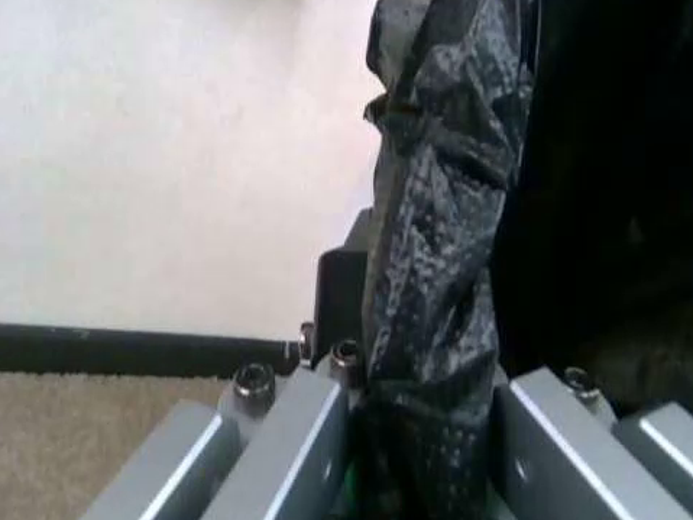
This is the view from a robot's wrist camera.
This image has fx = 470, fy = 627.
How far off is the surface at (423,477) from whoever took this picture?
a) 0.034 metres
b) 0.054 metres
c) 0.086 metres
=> c)
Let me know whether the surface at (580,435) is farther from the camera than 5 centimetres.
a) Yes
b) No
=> a)
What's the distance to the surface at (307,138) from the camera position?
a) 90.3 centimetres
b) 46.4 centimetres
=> b)
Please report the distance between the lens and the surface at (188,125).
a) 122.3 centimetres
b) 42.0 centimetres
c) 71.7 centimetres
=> b)
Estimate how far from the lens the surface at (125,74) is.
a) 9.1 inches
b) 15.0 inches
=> b)
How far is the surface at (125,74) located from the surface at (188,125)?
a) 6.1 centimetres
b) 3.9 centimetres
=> a)
